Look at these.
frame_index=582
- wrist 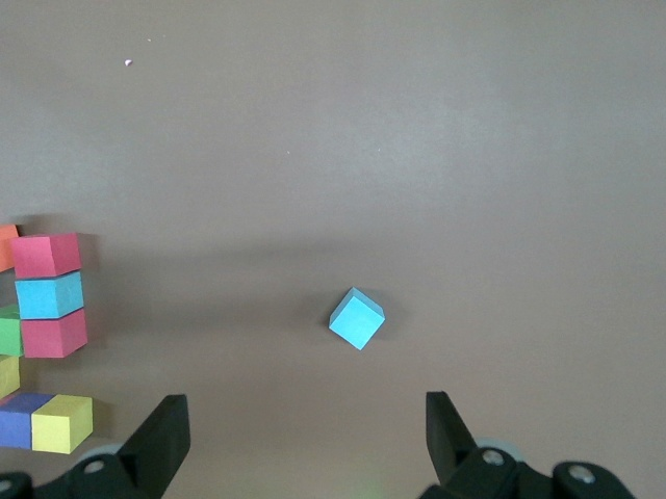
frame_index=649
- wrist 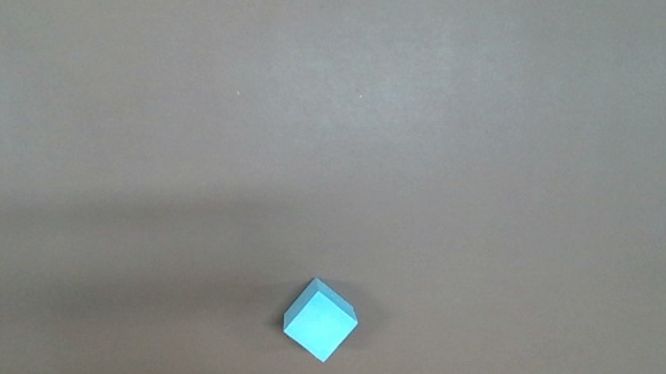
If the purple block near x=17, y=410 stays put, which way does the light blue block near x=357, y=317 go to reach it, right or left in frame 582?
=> left
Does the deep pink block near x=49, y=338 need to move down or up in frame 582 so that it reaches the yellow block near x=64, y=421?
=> down
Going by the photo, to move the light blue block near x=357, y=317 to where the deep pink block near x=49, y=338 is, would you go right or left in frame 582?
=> left
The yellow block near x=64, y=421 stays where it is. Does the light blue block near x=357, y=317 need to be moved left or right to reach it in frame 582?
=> left
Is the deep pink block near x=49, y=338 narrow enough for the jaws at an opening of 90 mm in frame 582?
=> yep
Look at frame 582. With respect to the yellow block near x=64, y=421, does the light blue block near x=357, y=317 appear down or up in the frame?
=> up
